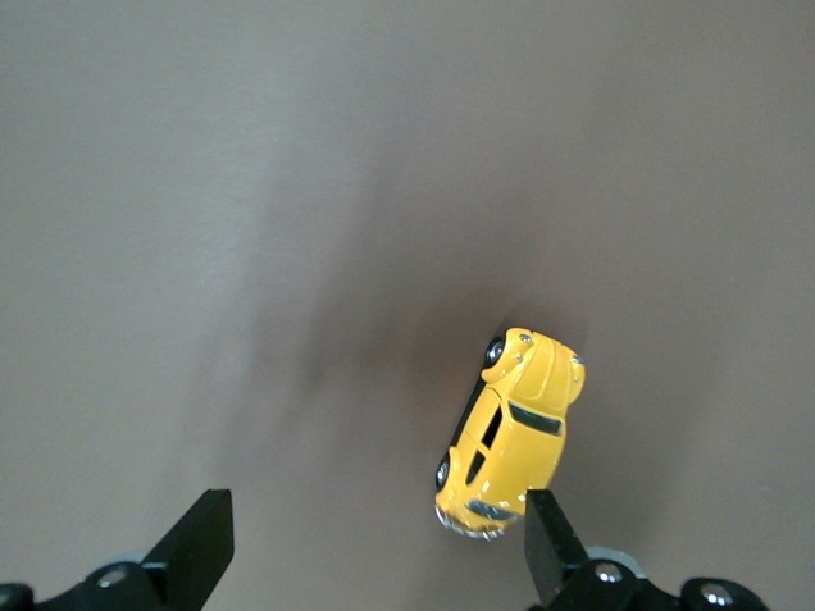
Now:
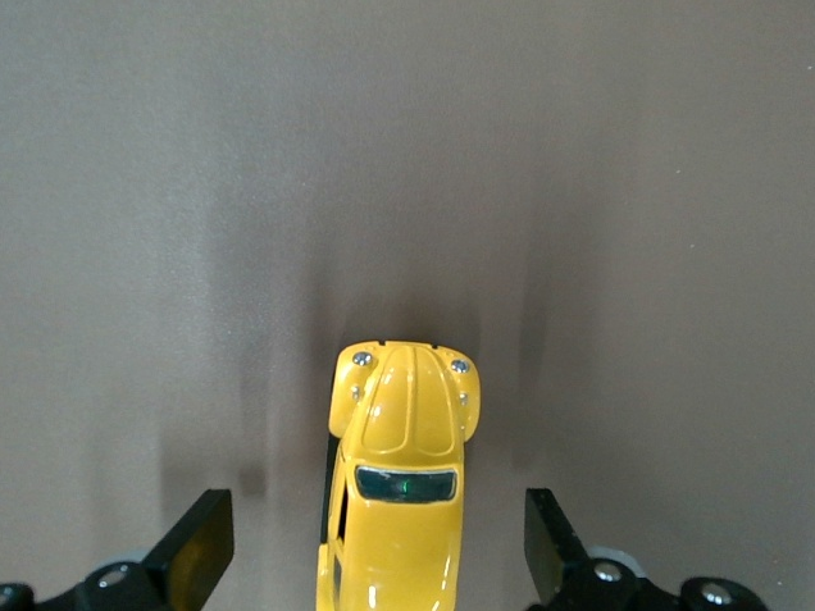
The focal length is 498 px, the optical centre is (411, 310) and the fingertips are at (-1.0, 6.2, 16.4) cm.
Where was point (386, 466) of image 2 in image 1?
[524, 406]
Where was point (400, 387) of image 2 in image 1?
[544, 363]
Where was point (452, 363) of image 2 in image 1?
[573, 357]
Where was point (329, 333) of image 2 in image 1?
[497, 315]
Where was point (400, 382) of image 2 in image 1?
[545, 360]
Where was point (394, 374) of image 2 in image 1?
[542, 354]
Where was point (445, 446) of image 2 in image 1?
[559, 405]
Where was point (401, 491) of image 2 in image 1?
[532, 422]
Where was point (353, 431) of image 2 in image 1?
[509, 380]
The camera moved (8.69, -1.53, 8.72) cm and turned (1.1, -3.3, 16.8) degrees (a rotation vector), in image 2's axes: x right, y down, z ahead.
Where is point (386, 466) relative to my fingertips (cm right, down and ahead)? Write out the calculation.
Same point in image 1: (524, 406)
Lens distortion: small
Without the rotation = (524, 406) rotated by (-1.1, 3.3, -16.8) degrees = (580, 376)
Shift in x = 580 − 386 = 194 px
Pixels from centre = 580 − 411 = 169 px
Depth = (focal length × move right − pixels from centre × move ahead) ÷ shift = (498 × 8.69 − 169 × 8.72) ÷ 194 = (4327.62 − 1473.68) ÷ 194 = 2853.94 ÷ 194 = 14.7 cm
Right of the camera = (x − centre x) × depth ÷ focal length = (386 − 411) × 14.7 ÷ 498 = -0.7 cm
Down from the camera = (y − centre y) × depth ÷ focal length = (466 − 310) × 14.7 ÷ 498 = 4.6 cm
From the fingertips = (right, down, depth) − fingertips = (-0.7, 4.6, 14.7) − (-1.0, 6.2, 16.4) = (0.3, -1.6, -1.7) cm
Between the fingers? maybe
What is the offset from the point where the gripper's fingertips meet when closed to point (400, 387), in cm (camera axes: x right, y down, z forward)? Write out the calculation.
Same point in image 1: (544, 363)
Lens distortion: small
Without the rotation = (544, 363) rotated by (-1.1, 3.3, -16.8) degrees = (586, 328)
Shift in x = 586 − 400 = 186 px
Pixels from centre = 586 − 411 = 175 px
Depth = (focal length × move right − pixels from centre × move ahead) ÷ shift = (498 × 8.69 − 175 × 8.72) ÷ 186 = (4327.62 − 1526) ÷ 186 = 2801.62 ÷ 186 = 15.1 cm
Right of the camera = (x − centre x) × depth ÷ focal length = (400 − 411) × 15.1 ÷ 498 = -0.3 cm
Down from the camera = (y − centre y) × depth ÷ focal length = (387 − 310) × 15.1 ÷ 498 = 2.3 cm
From the fingertips = (right, down, depth) − fingertips = (-0.3, 2.3, 15.1) − (-1.0, 6.2, 16.4) = (0.7, -3.9, -1.3) cm
Between the fingers? no
